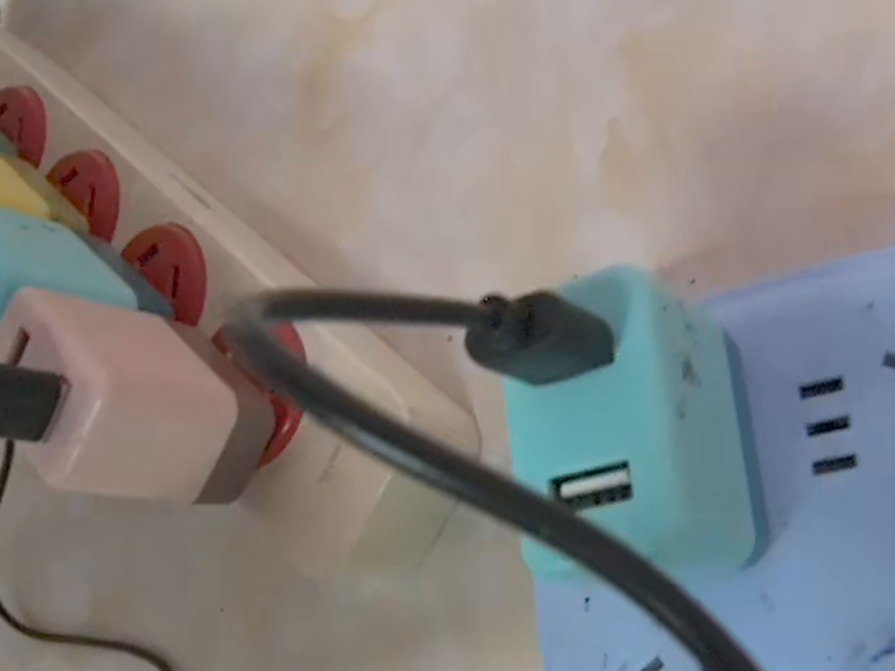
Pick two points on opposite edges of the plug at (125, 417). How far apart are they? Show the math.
Real size ~ 4.0 cm
Opposite edges: (106, 494), (151, 314)
Size in the image = sqrt((151 - 106)**2 + (494 - 314)**2) = 186 px
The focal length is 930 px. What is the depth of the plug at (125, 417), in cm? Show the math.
Depth = focal length * real size / size in the image = 930 * 4.0 / 186 = 20.0 cm
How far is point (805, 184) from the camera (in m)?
0.200
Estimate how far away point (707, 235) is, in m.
0.209
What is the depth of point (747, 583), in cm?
16.5
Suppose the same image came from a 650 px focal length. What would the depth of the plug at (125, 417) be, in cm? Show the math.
Depth = focal length * real size / size in the image = 650 * 4.0 / 186 = 14.0 cm
